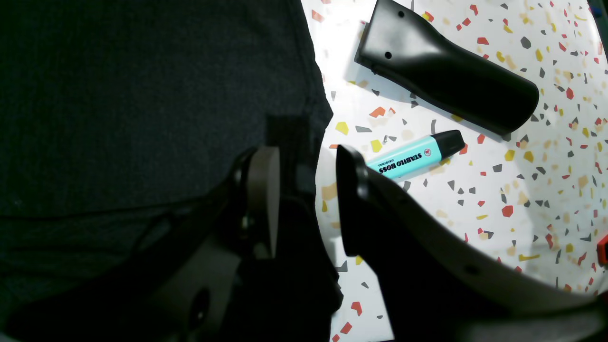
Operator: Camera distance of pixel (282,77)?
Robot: It's about 0.236 m away.
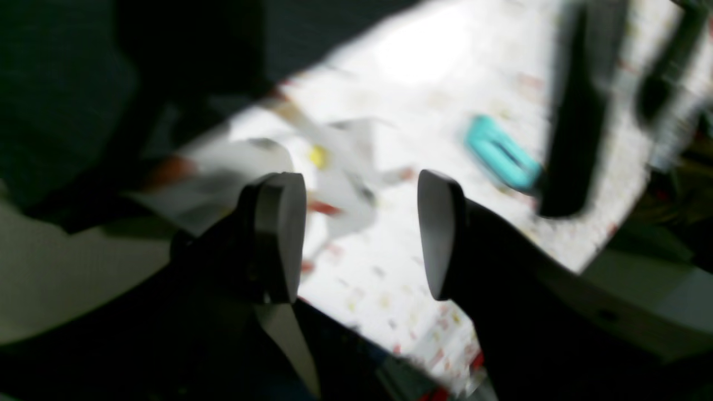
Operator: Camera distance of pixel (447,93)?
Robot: It's about 0.176 m away.
